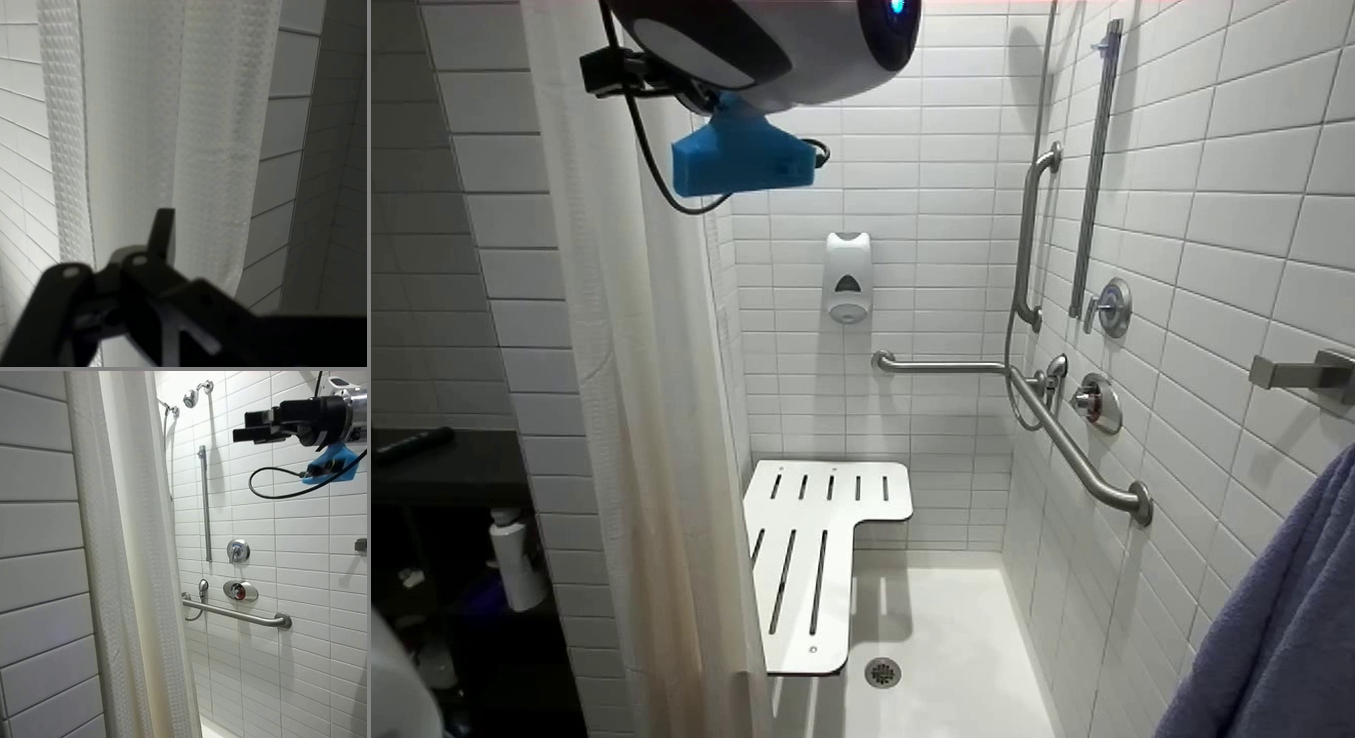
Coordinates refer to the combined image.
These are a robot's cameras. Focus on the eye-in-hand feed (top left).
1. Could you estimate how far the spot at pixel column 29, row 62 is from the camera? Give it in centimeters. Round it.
The spot at pixel column 29, row 62 has a depth from the camera of 82 cm.
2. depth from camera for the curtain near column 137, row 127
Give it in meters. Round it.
The curtain near column 137, row 127 sits 0.30 m from the camera.
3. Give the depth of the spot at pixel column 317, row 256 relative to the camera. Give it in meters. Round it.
Measured from the camera, the spot at pixel column 317, row 256 is 1.30 m away.
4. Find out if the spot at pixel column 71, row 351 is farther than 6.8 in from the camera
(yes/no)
no
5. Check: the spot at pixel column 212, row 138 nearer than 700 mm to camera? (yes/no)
yes
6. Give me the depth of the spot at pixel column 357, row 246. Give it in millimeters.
From where the picture was taken, the spot at pixel column 357, row 246 is about 1266 mm away.
